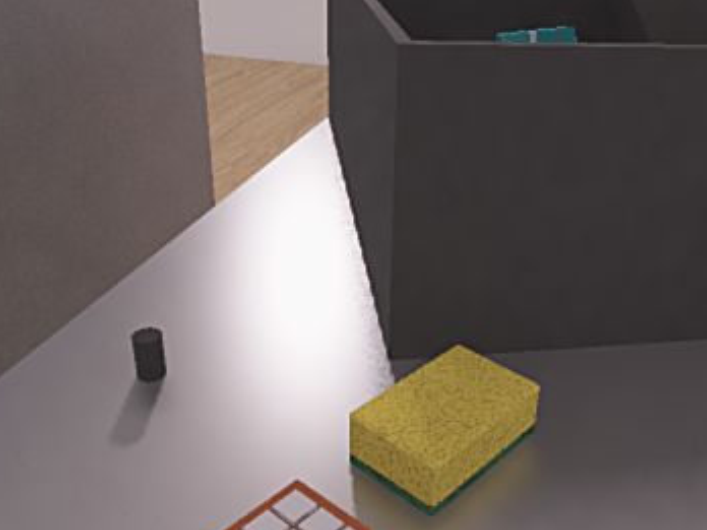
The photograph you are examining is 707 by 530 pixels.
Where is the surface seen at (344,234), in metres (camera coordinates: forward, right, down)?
(0.726, -0.007, -0.029)

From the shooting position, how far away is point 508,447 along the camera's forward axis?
447 mm

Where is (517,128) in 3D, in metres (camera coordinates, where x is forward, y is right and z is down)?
(0.468, 0.103, -0.086)

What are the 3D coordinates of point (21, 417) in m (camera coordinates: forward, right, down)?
(0.487, -0.201, 0.093)

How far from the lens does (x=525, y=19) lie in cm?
102.0

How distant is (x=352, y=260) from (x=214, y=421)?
23.6cm

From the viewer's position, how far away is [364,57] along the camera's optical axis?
1.980ft

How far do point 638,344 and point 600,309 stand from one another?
1.91 inches

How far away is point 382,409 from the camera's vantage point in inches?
17.00

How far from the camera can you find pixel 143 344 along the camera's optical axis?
50.4cm

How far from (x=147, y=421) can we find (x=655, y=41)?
0.747 metres

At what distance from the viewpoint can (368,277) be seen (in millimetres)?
640

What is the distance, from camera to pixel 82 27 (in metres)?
1.063

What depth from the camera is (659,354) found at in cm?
54.3

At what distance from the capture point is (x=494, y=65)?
0.448 meters
